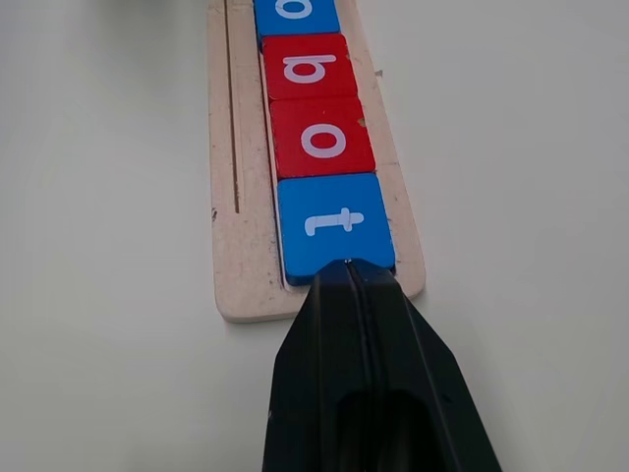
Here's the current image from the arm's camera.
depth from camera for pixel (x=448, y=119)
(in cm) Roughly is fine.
The distance between the lens and pixel (x=448, y=119) is 15 cm.
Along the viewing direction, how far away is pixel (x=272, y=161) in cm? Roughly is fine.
The camera is separated from pixel (x=272, y=161) by 13 cm.
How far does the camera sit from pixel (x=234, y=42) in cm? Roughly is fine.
From where the picture was taken, pixel (x=234, y=42) is about 15 cm away.
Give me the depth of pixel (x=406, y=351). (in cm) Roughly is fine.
The distance from the camera to pixel (x=406, y=351) is 6 cm.
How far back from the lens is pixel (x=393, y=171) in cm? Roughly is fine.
From the viewpoint of this photo, pixel (x=393, y=171) is 14 cm away.
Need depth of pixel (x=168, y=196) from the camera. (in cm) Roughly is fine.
Seen from the camera, pixel (x=168, y=196) lies at a depth of 13 cm.
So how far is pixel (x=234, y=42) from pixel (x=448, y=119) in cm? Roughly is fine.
The distance of pixel (x=234, y=42) from pixel (x=448, y=119) is about 9 cm.
